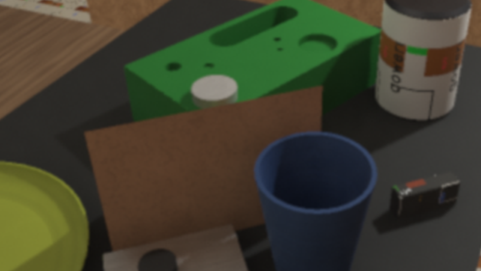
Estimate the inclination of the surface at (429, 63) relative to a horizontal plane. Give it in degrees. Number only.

90

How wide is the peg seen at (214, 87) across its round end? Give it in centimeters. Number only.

3.6

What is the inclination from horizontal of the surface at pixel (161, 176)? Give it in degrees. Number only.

90

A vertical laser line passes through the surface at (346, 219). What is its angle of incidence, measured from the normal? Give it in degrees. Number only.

82

